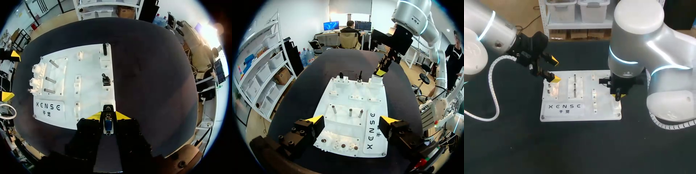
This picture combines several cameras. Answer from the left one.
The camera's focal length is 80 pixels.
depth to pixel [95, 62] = 20.6 centimeters
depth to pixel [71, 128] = 16.2 centimeters
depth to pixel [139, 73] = 20.8 centimeters
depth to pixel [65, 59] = 20.2 centimeters
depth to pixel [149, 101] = 19.0 centimeters
